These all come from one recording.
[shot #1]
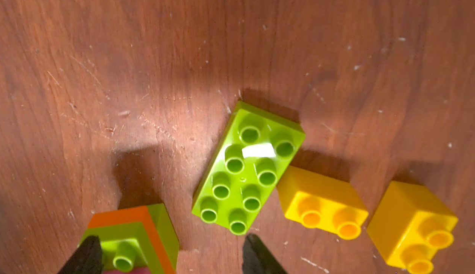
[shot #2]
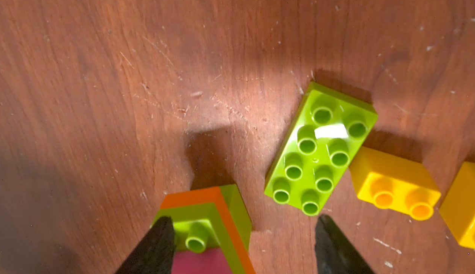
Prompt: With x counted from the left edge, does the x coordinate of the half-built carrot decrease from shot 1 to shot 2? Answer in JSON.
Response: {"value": "no"}

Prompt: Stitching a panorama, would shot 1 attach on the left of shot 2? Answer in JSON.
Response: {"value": "no"}

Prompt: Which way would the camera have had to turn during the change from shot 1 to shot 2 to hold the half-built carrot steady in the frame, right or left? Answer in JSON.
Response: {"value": "right"}

